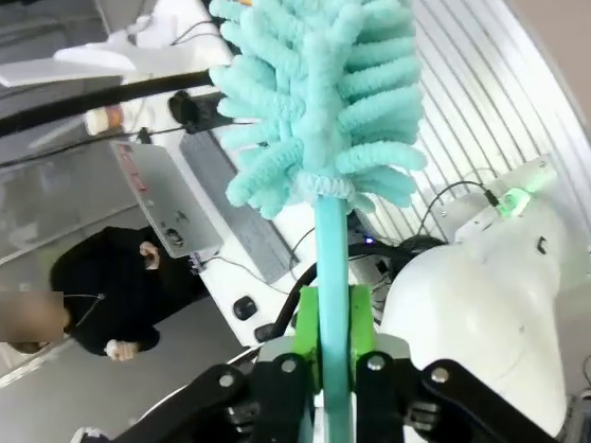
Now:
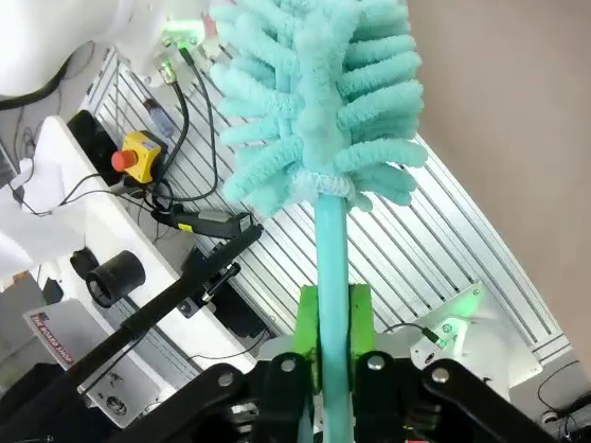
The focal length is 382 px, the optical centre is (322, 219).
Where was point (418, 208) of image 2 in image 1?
[497, 71]
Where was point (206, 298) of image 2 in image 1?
hidden
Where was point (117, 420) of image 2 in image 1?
[171, 245]
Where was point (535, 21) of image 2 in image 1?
out of view
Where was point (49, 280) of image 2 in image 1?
[141, 128]
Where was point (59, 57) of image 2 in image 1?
out of view
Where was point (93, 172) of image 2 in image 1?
[206, 18]
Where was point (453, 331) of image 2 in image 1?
[514, 201]
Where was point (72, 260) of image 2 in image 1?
[169, 98]
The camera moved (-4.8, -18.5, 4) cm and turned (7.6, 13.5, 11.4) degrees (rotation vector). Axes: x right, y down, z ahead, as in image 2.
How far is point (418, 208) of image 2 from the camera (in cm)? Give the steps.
Match in image 1: (497, 71)
Lens distortion: too large to triangulate
Depth by eye ≈ 58.3 cm
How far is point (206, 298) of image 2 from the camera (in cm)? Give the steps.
Match in image 1: hidden, so can't triangulate
Depth by eye ≈ 68.1 cm
